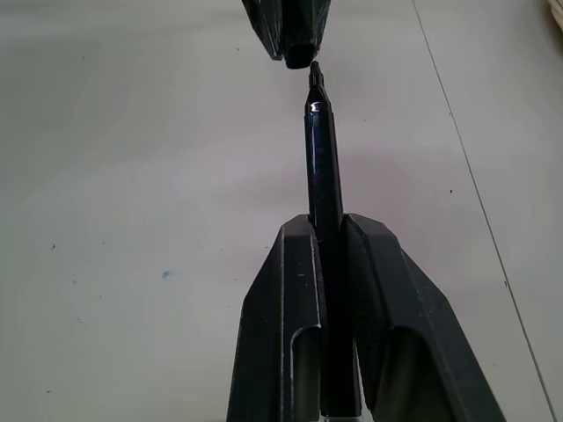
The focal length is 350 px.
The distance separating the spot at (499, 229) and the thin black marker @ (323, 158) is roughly 20.2 cm.
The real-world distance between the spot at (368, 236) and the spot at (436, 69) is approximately 27.4 cm.
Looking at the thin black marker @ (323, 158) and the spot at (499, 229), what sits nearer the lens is the thin black marker @ (323, 158).
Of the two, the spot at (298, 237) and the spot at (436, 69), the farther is the spot at (436, 69).
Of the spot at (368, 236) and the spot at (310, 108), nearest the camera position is the spot at (368, 236).
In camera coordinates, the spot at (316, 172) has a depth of 9.8 cm.
